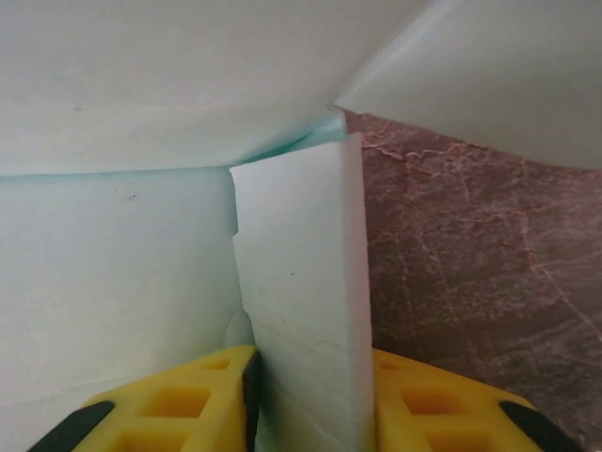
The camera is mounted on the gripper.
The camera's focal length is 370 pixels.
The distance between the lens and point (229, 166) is ninety-six millimetres.
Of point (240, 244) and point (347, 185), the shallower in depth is point (347, 185).
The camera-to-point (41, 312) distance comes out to ninety millimetres.
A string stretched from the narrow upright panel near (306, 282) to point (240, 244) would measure twenty-nine millimetres.
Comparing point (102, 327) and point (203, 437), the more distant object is point (102, 327).
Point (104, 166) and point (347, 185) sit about sixty-one millimetres from each other.
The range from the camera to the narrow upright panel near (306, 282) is seventy-one millimetres.
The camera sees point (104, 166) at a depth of eighty-seven millimetres.
